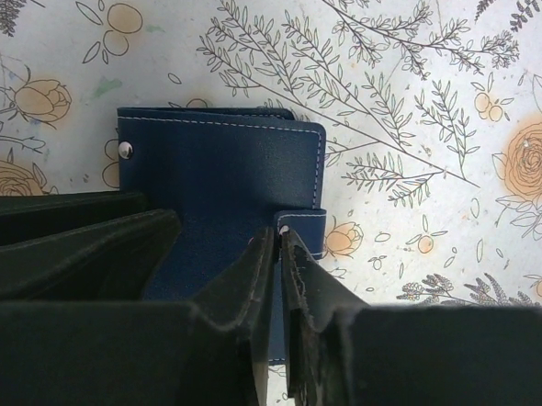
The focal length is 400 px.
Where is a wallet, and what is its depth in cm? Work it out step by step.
Location: (222, 164)
Opposite edges: (151, 203), (320, 203)
Span in pixels = 320 - 151 = 169 px
Physical span ~ 7.0 cm
Depth = focal length * physical span / span in pixels = 400 * 7.0 / 169 = 16.6 cm
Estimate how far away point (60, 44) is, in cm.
14.8
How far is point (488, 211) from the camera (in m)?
0.21
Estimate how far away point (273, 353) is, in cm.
17.9
